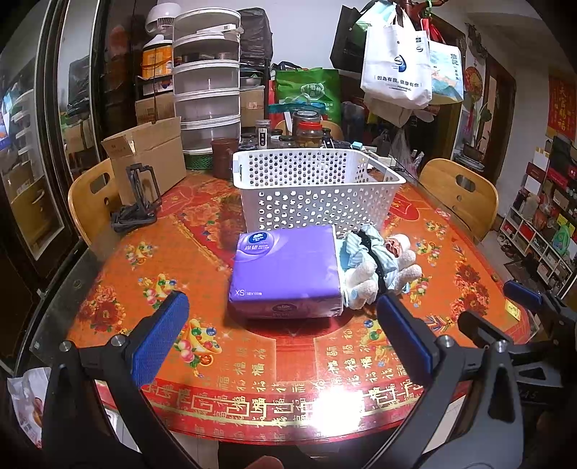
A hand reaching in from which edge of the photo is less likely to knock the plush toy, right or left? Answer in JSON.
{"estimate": "left"}

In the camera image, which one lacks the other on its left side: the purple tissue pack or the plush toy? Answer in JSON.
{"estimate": "the purple tissue pack"}

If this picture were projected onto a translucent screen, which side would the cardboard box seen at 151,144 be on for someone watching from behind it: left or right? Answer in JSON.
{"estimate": "right"}

